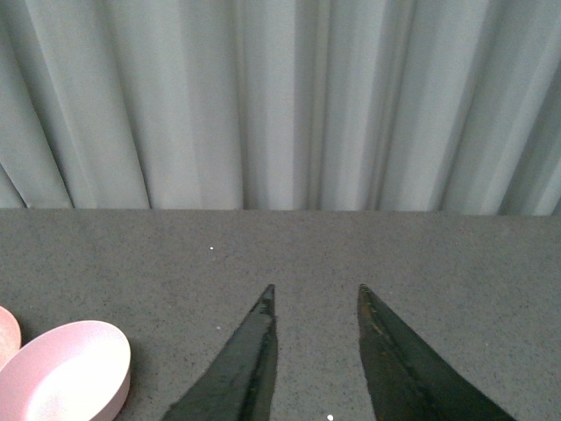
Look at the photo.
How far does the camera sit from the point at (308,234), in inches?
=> 23in
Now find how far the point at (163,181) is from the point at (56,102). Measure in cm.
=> 20cm
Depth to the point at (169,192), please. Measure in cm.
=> 64cm
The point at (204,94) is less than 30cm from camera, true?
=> no
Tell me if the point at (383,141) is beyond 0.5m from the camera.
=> yes
